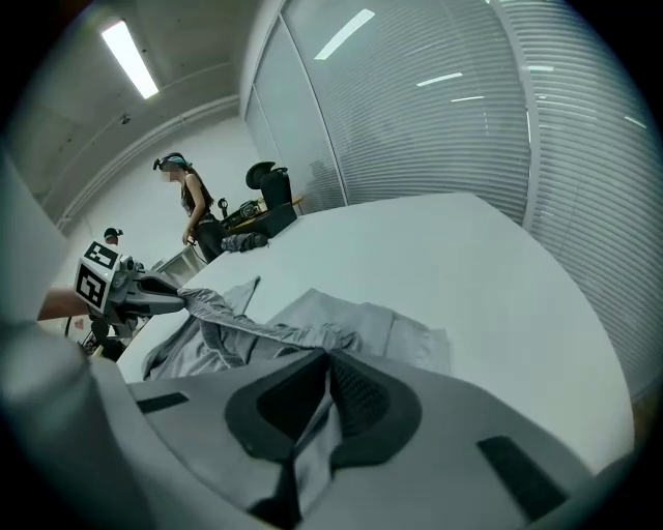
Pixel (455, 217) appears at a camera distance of 0.29 m.
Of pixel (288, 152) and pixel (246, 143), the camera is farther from pixel (246, 143).
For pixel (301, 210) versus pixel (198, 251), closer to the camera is pixel (301, 210).
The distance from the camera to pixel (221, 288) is 0.34 m.
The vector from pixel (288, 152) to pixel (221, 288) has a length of 1.67 m.
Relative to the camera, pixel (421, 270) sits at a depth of 0.20 m.
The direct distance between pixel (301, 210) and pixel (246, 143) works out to 1.84 m.
